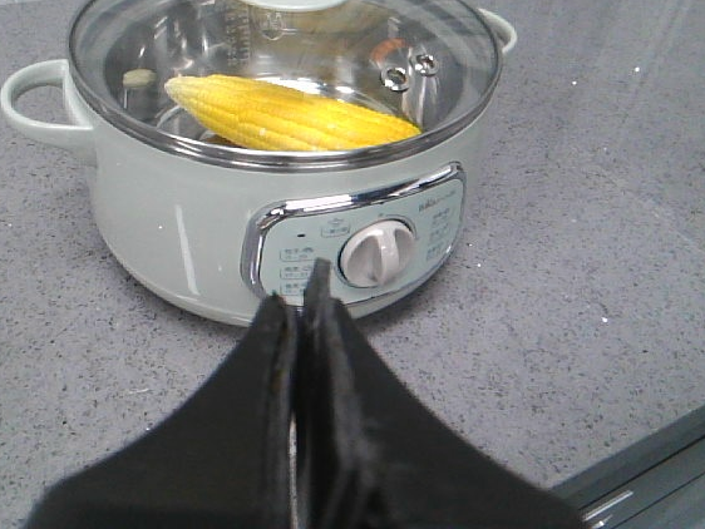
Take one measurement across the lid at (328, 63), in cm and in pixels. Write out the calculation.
Physical size: about 22.7 cm
Opposite edges: (68, 50), (498, 72)
Size in pixels = sqrt((498 - 68)^2 + (72 - 50)^2) = 431 px
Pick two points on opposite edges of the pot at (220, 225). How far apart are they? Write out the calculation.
Physical size: about 23.8 cm
Opposite edges: (72, 26), (461, 223)
Size in pixels = sqrt((461 - 72)^2 + (223 - 26)^2) = 436 px
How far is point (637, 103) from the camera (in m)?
0.568
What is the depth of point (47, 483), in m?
0.293
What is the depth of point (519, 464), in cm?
31.0
